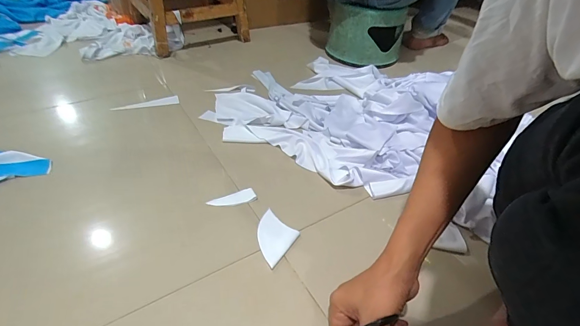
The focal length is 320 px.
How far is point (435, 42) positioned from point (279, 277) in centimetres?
110.8

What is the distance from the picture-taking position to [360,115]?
748 mm

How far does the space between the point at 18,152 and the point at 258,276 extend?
514 millimetres

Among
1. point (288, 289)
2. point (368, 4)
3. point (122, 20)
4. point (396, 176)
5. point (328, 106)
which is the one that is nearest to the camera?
point (288, 289)

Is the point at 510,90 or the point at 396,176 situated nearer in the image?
the point at 510,90

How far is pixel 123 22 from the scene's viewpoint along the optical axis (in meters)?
1.096

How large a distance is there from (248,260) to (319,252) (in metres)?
0.113

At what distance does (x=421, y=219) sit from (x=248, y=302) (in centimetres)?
25.6

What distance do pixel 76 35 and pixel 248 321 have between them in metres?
1.086

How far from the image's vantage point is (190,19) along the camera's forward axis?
3.169ft

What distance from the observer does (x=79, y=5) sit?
1.147 meters

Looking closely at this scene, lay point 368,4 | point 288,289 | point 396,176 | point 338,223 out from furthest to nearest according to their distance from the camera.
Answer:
1. point 368,4
2. point 396,176
3. point 338,223
4. point 288,289

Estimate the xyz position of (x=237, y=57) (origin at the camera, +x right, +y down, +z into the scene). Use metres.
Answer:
(-0.169, -0.339, 1.027)

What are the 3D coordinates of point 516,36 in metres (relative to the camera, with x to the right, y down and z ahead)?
(0.182, -0.102, 0.257)

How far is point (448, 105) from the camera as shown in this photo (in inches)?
14.03

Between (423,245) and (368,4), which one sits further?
(368,4)

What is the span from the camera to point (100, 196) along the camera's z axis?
599 mm

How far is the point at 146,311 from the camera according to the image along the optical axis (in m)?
0.415

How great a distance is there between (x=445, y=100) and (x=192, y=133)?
0.528 metres

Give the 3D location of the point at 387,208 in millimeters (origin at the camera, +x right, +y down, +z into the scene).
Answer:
(178, 83, 583)

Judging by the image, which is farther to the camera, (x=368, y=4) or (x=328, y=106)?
(x=368, y=4)

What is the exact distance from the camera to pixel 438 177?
1.286ft

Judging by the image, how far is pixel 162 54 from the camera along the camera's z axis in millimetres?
984
